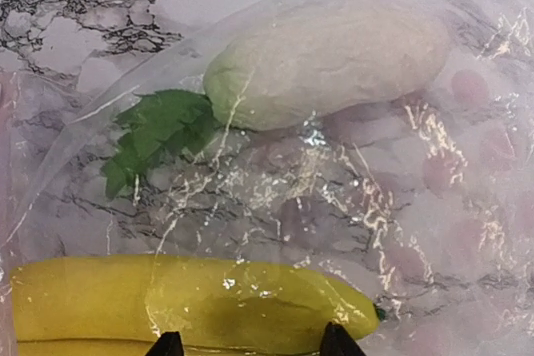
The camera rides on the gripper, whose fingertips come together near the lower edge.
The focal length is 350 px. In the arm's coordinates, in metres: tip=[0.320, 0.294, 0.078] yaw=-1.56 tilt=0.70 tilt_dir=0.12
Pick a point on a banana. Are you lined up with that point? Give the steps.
Banana: at (262, 308)
Going straight down, the gripper lands at: (253, 339)
Error right in the image ≈ 0.003 m
Error up in the image ≈ 0.011 m
Image right, in the arm's axes = (cos(yaw), sin(yaw)) = (cos(-1.56), sin(-1.56)) = (0.011, -1.000)
Image up, in the arm's axes = (-sin(yaw), cos(yaw)) = (1.000, 0.011)
Move = error right · image right + error up · image up = 0.003 · (0.011, -1.000) + 0.011 · (1.000, 0.011) = (0.011, -0.003) m
Goal = tip + move = (0.320, 0.294) + (0.011, -0.003) = (0.331, 0.291) m
Length of the move = √(0.011² + (-0.003)²) = 0.011 m
Lined up (within 0.02 m)? 0.011 < 0.02, so yes
